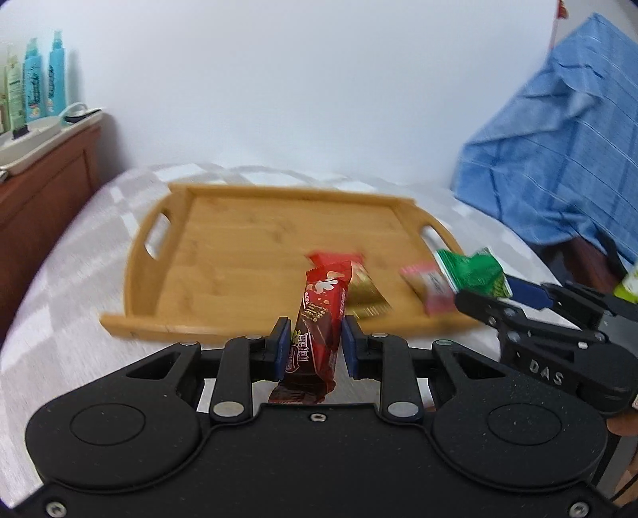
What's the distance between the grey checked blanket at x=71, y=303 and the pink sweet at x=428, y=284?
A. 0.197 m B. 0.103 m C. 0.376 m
C

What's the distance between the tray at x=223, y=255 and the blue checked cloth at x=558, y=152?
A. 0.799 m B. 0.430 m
A

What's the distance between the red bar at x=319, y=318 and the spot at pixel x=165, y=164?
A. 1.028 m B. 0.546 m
B

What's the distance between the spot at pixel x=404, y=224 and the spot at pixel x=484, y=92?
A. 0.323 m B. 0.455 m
B

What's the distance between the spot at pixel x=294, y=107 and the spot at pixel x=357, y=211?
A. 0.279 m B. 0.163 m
A

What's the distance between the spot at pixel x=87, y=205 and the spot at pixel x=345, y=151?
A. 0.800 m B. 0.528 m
B

